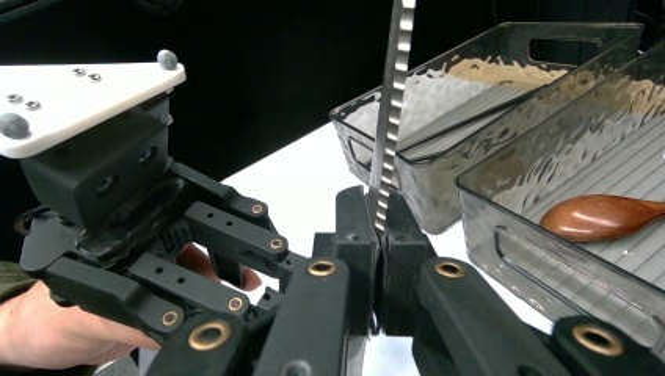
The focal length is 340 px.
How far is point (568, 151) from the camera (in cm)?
26.7
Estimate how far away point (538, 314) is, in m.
0.212
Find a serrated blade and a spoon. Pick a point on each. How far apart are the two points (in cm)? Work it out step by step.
Serrated blade: at (377, 199), depth ≈ 8.5 cm
Spoon: at (592, 216), depth ≈ 23.3 cm
Difference across the image ≈ 16.9 cm
Depth difference = 23.3 - 8.5 = 14.8 cm
Straight-line distance = sqrt(difference across the image^2 + depth difference^2) = sqrt(16.9^2 + 14.8^2) = 22.5 cm
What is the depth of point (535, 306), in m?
0.211
